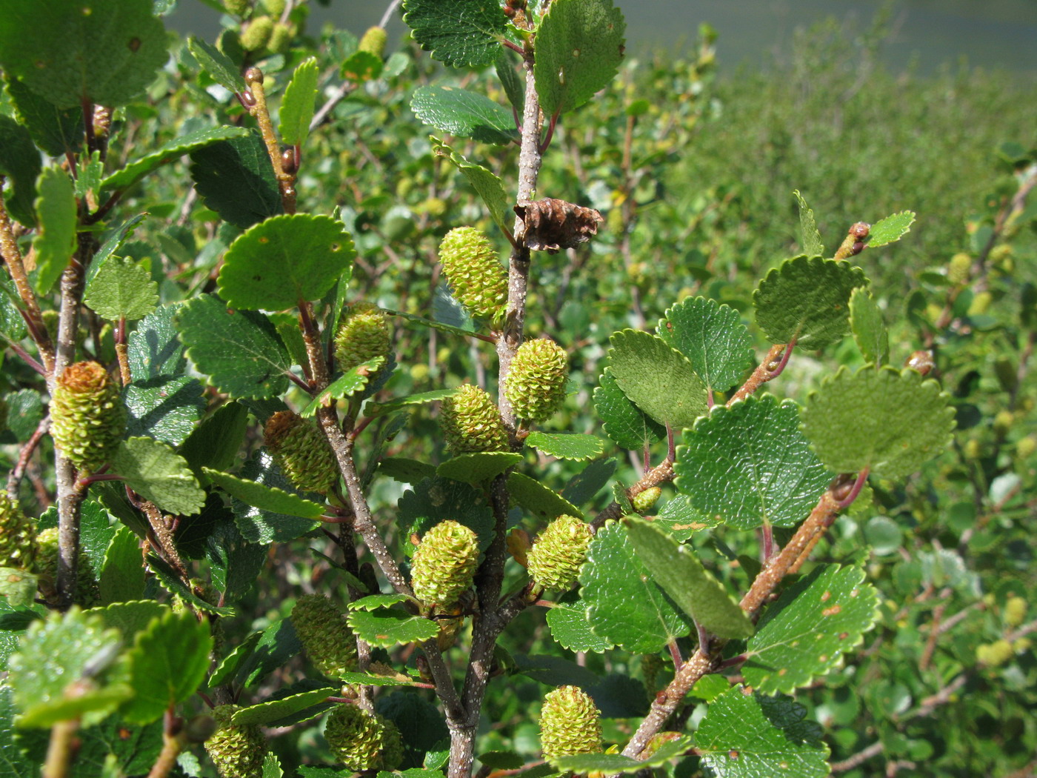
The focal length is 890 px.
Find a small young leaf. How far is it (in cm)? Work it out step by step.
Pixel: (752, 464)
Edges: (679, 450), (829, 481)
Apparent size = sqrt((829 - 679)^2 + (481 - 450)^2) = 153 px
Physical size ≈ 1.9 cm
Depth = focal length * physical size / apparent size = 890 * 1.9 / 153 = 11.1 cm
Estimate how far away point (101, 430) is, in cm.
10.2
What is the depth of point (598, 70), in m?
0.124
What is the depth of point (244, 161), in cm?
12.3
